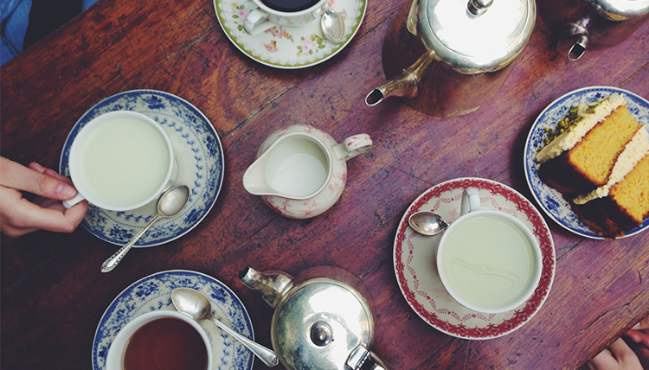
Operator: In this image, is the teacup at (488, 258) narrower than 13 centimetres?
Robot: Yes
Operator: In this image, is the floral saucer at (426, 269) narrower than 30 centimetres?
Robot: Yes
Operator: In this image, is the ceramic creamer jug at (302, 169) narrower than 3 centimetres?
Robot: No
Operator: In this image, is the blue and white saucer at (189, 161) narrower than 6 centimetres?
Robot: No
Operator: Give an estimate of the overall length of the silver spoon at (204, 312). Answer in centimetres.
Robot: 11.1
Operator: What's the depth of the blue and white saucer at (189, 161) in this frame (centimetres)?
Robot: 42.5
